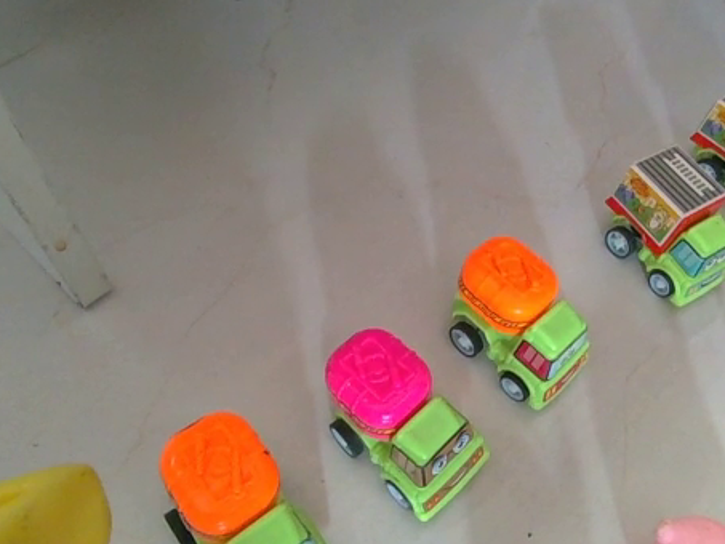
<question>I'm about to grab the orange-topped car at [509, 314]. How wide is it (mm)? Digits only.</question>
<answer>35</answer>
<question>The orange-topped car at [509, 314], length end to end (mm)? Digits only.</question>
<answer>52</answer>
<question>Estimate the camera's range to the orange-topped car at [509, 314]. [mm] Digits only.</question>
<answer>195</answer>
